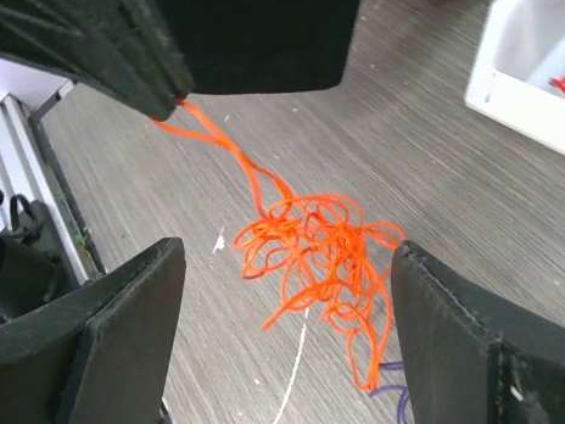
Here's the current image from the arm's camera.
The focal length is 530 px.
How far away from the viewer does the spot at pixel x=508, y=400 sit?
It's 7.0 centimetres away.

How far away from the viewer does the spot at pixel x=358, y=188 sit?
It's 38.5 centimetres away.

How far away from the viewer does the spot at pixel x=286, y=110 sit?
It's 44.8 centimetres away.

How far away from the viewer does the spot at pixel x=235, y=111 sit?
It's 47.7 centimetres away.

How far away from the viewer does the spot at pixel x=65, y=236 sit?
It's 50.8 centimetres away.

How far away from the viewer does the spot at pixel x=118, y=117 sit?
It's 55.4 centimetres away.

